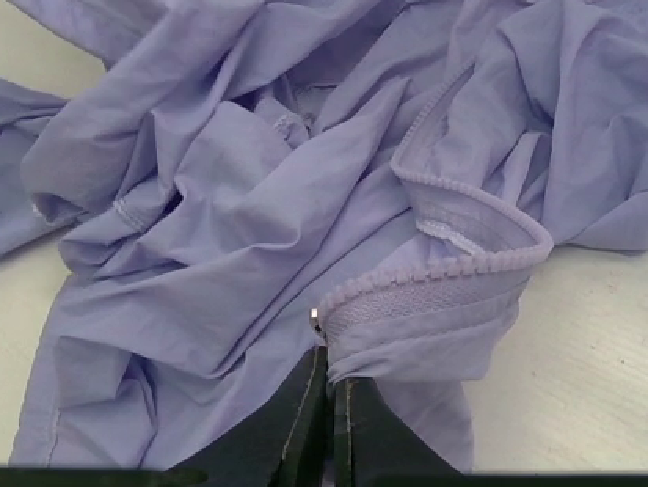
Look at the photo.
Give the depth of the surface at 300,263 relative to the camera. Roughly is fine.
The camera is 281 mm from the surface at 300,263.
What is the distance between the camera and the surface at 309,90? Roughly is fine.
Around 362 mm.
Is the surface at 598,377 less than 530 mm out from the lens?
Yes
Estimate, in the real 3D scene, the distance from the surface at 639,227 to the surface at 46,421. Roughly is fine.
About 301 mm, straight-line.
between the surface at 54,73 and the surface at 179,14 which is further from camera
Probably the surface at 54,73.
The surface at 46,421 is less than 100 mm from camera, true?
No
